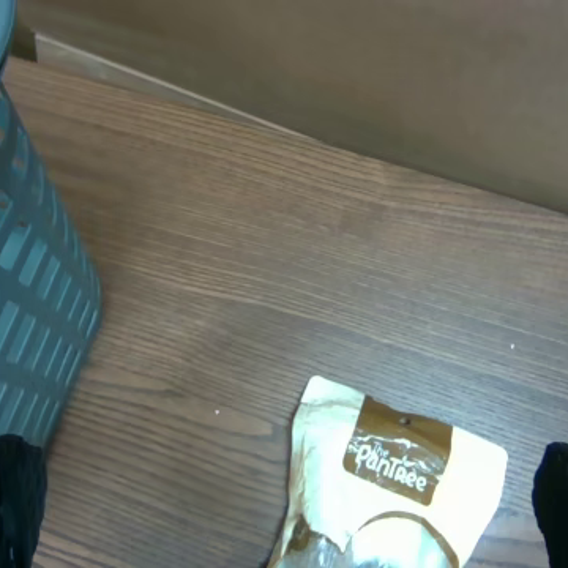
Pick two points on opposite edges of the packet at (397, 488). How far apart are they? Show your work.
Actual size: about 14.7 cm
Endpoints: (291, 471), (497, 505)
Size in pixels = sqrt((497 - 291)^2 + (505 - 471)^2) = 209 px
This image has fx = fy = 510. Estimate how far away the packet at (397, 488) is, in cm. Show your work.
Depth = focal length * actual size / size in pixels = 510 * 14.7 / 209 = 35.9 cm
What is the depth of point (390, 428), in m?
0.372
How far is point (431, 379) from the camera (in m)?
0.404
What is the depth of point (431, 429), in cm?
37.7
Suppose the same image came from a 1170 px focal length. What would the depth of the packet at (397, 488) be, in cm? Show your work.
Depth = focal length * actual size / size in pixels = 1170 * 14.7 / 209 = 82.3 cm
